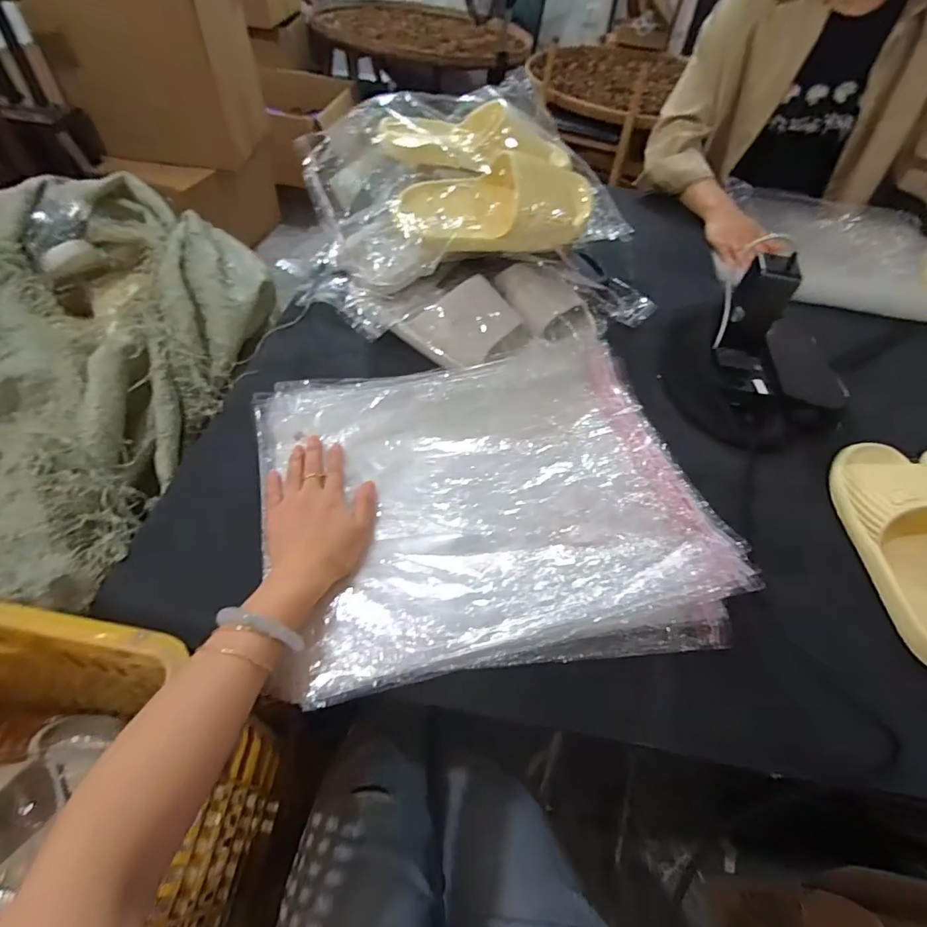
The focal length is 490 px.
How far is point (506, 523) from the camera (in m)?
0.457
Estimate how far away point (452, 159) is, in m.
0.568
